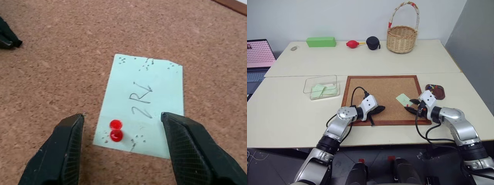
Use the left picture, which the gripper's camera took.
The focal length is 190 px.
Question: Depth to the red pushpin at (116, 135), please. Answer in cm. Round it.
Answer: around 11 cm

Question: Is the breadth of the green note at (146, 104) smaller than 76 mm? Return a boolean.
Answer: true

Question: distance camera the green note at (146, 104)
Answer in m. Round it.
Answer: around 0.12 m

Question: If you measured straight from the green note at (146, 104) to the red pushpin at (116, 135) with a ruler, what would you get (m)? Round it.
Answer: around 0.03 m

